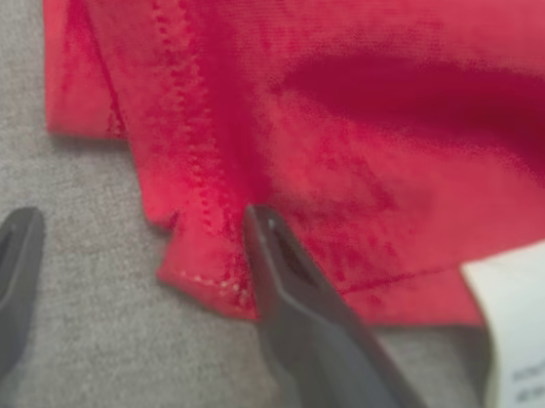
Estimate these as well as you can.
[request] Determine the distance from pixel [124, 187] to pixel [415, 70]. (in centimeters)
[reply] 5.8 centimeters.
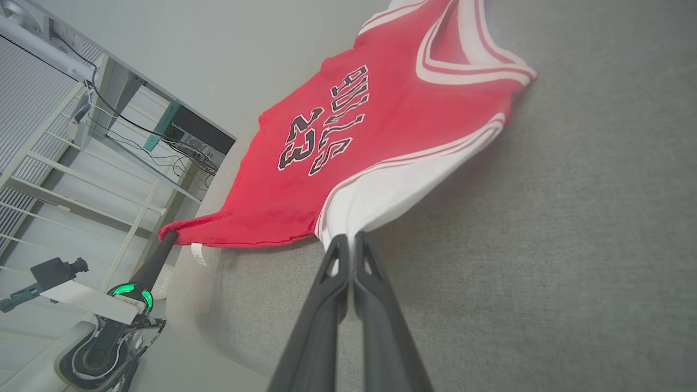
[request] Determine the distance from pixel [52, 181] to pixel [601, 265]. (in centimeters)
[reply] 258.0 centimeters.
